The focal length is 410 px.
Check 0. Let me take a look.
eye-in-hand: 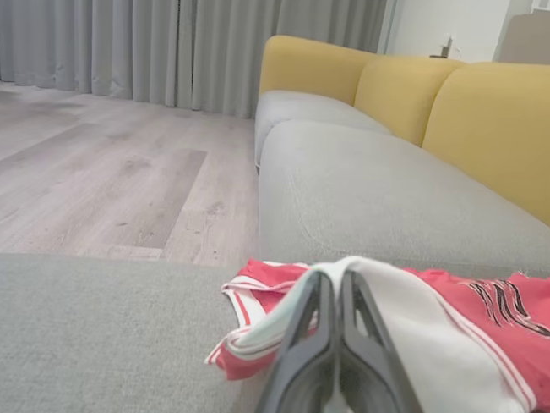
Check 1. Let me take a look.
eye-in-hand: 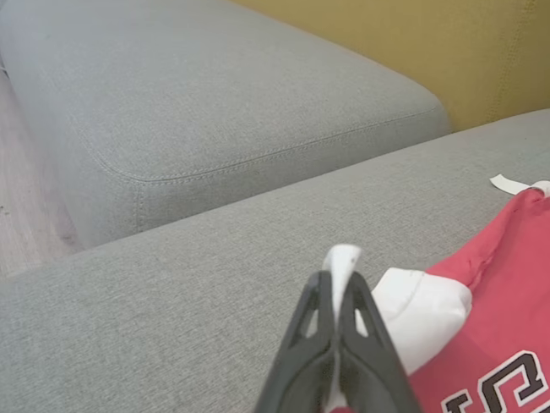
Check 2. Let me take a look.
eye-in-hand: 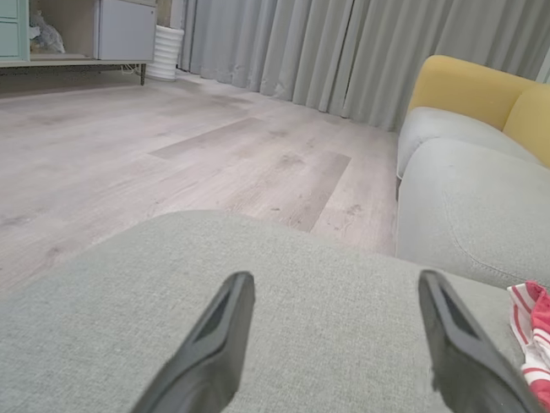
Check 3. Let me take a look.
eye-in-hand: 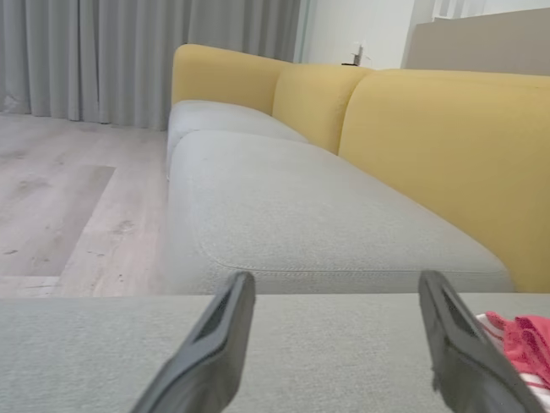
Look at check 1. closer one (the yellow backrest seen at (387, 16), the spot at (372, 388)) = spot at (372, 388)
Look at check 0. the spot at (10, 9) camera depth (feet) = 11
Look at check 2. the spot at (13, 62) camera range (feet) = 6
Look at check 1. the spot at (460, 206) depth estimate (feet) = 1
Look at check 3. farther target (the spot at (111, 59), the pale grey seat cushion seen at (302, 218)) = spot at (111, 59)
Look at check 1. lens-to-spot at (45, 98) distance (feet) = 2
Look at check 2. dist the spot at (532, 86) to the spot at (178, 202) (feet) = 7
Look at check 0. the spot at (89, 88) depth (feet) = 11
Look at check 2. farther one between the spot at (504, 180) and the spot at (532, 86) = spot at (532, 86)
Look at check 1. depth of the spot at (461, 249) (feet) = 1
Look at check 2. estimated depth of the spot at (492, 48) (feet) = 10
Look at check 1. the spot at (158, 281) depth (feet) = 1
